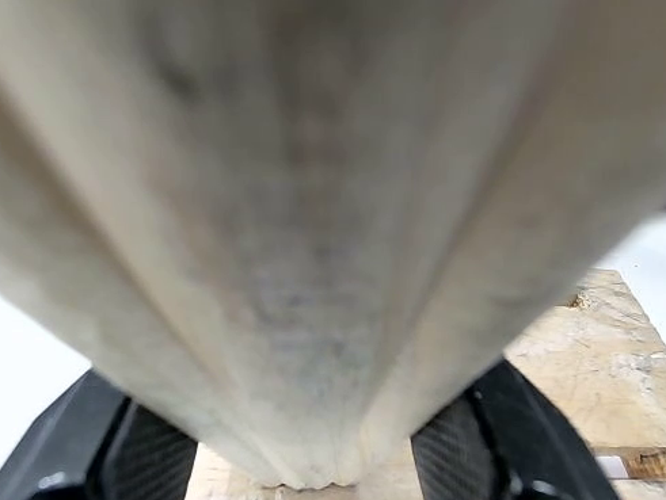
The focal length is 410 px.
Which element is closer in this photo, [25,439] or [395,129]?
[395,129]

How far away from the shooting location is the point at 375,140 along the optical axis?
3.5 cm

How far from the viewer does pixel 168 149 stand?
3.5 centimetres

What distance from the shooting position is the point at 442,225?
4.1cm

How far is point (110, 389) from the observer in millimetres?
61

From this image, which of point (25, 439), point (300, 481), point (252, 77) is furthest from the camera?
point (300, 481)

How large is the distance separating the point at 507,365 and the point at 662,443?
88 mm

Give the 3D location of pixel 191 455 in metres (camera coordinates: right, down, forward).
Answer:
(-0.027, 0.039, 0.075)

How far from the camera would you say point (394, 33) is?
0.103 feet

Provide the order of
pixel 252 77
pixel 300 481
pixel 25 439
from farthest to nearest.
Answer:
1. pixel 300 481
2. pixel 25 439
3. pixel 252 77

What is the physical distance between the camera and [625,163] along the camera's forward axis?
1.48 inches

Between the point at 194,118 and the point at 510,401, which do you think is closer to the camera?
the point at 194,118

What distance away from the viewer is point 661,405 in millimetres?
125

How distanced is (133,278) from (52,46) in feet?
0.073

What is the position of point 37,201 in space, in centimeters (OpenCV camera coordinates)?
(-2.8, -0.5, 3.8)

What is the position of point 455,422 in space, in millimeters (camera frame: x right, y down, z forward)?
(19, 27, 64)

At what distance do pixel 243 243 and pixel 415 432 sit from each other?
5.6 cm

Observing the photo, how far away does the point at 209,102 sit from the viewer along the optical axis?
3.3 centimetres

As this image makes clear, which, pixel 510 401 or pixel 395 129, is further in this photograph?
pixel 510 401

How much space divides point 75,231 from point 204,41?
2.3cm

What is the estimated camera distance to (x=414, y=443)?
3.07 inches

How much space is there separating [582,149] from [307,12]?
2.6 centimetres

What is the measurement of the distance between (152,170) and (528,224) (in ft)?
0.117
